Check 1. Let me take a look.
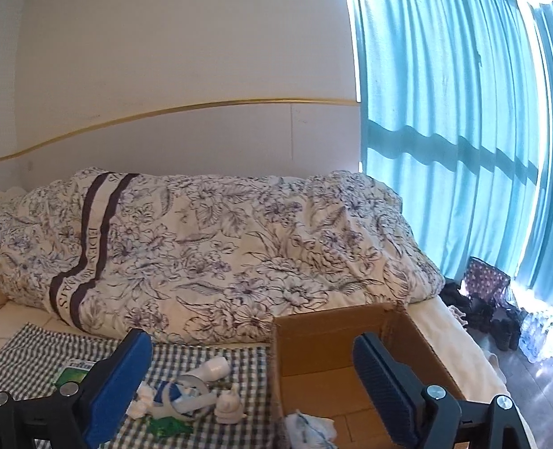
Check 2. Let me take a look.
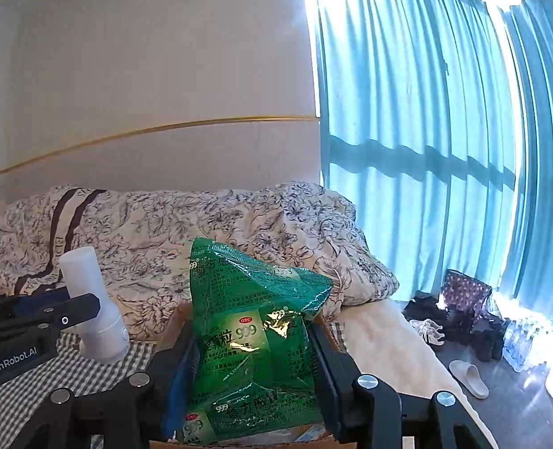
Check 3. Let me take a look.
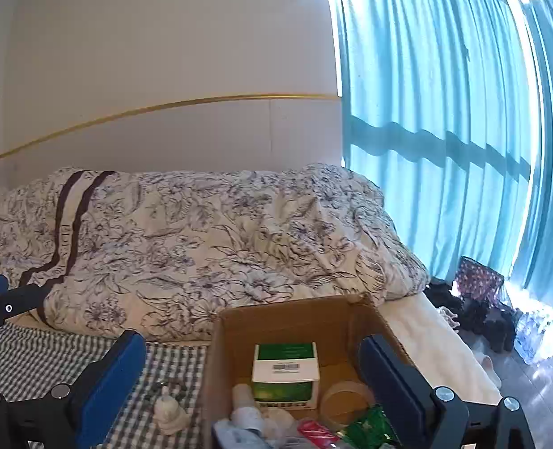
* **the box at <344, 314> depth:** 0.391 m.
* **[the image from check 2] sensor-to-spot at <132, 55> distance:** 1.138 m.
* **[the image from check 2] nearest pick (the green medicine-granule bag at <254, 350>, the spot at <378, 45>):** The green medicine-granule bag at <254, 350>.
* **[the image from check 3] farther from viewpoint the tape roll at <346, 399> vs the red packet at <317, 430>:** The tape roll.
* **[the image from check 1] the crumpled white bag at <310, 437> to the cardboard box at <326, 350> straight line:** 0.215 m.
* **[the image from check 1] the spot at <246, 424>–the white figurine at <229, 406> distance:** 0.054 m.
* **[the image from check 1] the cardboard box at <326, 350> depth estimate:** 0.441 m.
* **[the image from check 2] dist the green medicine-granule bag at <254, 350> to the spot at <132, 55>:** 1.609 m.
